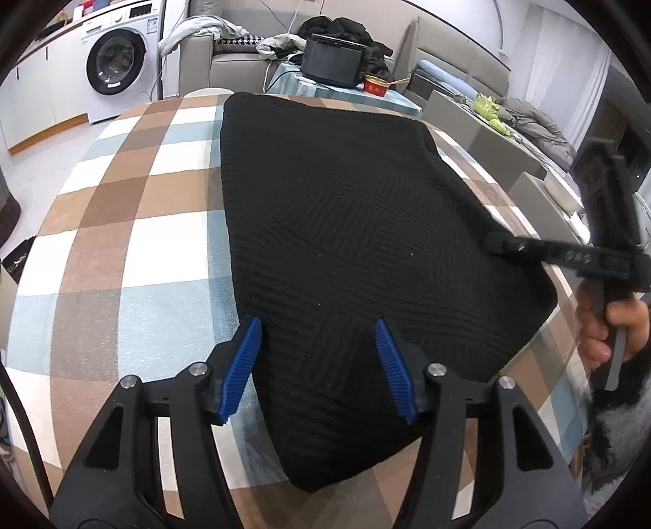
> Which of the two, the point at [197, 250] or the point at [252, 464], is further from the camera?
point at [197, 250]
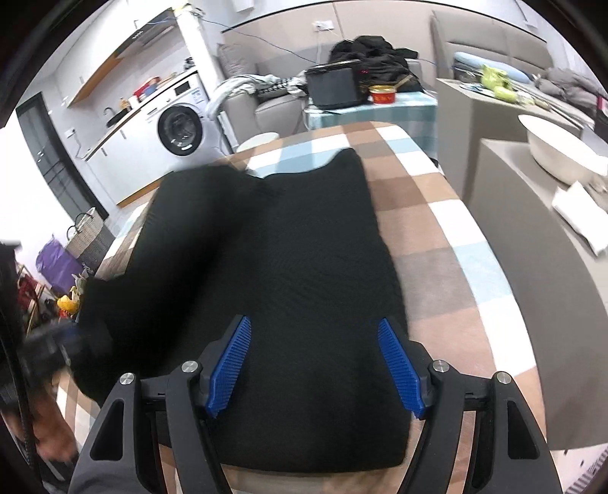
> Which of the two, the point at [345, 396] or the point at [284, 339], is further from the camera?
point at [284, 339]
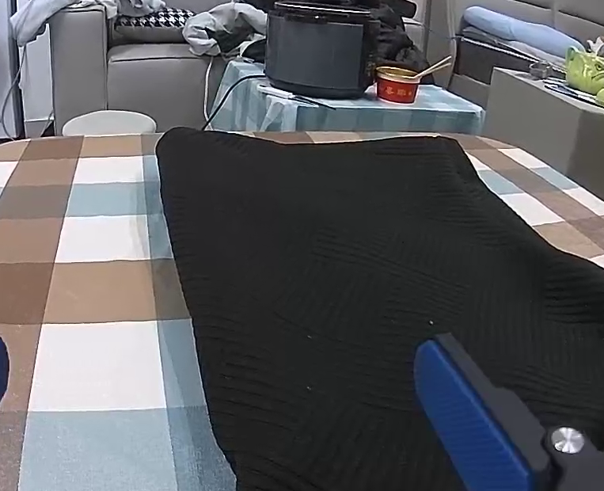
> Which of the two, the point at [404, 371] or the point at [16, 115], is further from the camera?
point at [16, 115]
